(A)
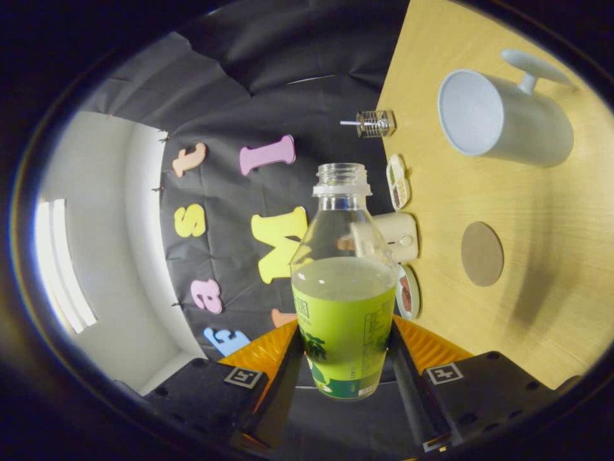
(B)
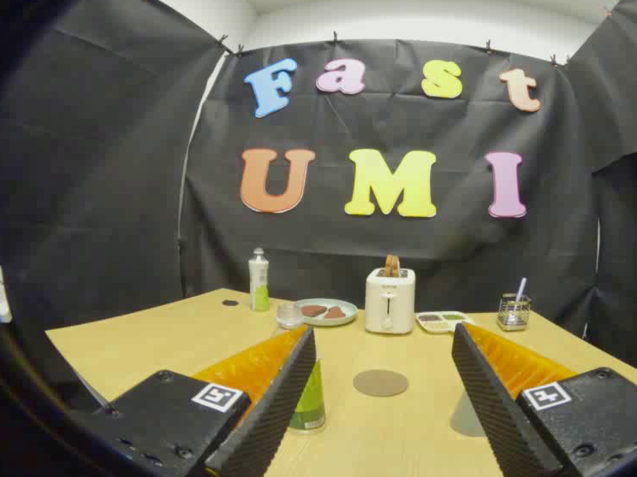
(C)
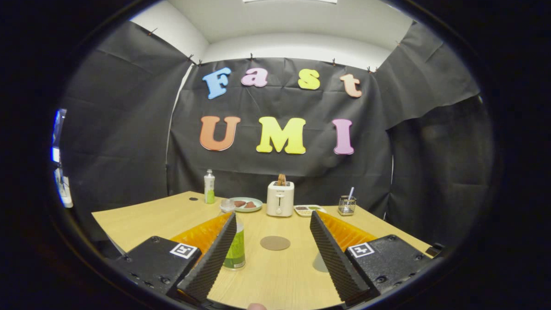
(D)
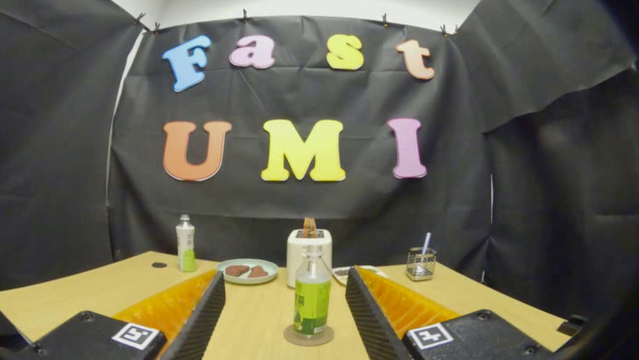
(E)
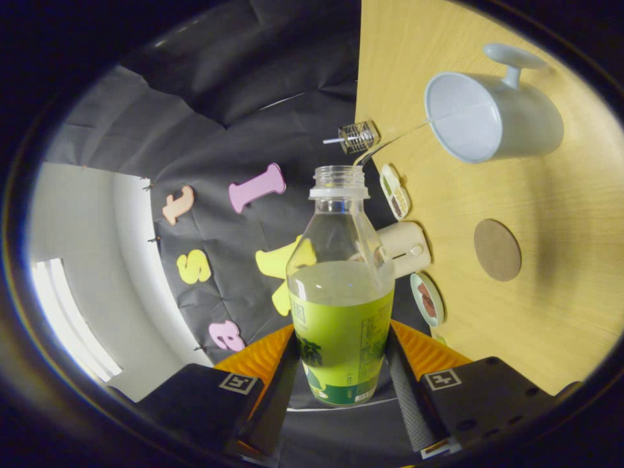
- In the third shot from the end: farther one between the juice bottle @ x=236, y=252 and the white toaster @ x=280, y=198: the white toaster
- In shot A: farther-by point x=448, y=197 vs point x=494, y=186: 16.2 centimeters
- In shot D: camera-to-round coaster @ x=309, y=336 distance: 37.7 centimeters
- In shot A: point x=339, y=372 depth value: 9.7 centimeters
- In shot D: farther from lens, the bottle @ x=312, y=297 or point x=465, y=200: point x=465, y=200
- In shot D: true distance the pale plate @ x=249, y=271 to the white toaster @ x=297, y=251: 24.5 centimeters
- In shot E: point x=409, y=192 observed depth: 58.6 centimeters
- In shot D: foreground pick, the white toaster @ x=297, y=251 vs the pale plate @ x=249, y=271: the white toaster
